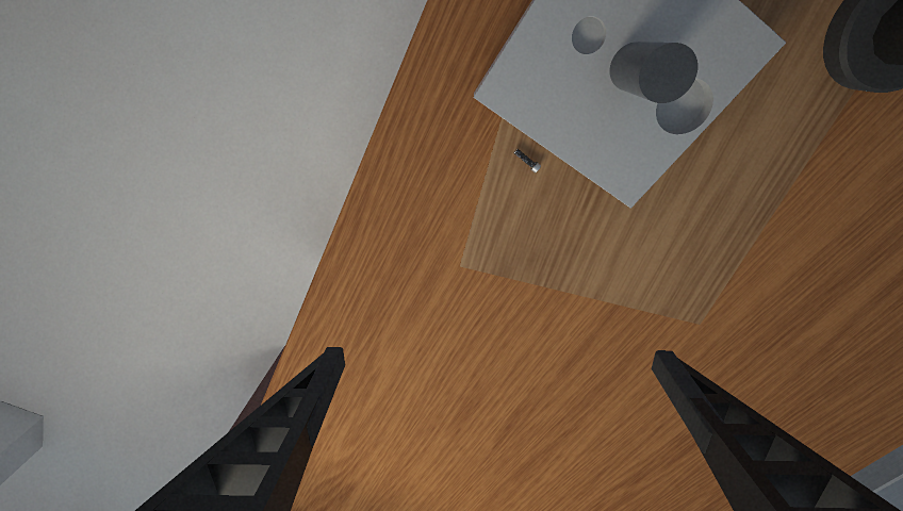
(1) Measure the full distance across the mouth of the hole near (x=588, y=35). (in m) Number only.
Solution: 0.025
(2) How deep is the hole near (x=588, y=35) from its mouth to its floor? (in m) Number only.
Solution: 0.007
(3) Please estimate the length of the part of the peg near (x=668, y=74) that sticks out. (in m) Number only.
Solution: 0.068
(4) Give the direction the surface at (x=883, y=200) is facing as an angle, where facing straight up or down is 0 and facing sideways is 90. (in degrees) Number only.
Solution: 0
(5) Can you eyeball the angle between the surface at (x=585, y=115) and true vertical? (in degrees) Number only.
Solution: 90
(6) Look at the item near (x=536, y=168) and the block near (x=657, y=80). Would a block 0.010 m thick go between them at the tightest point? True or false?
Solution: True
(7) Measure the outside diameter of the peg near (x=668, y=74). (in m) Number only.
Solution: 0.034
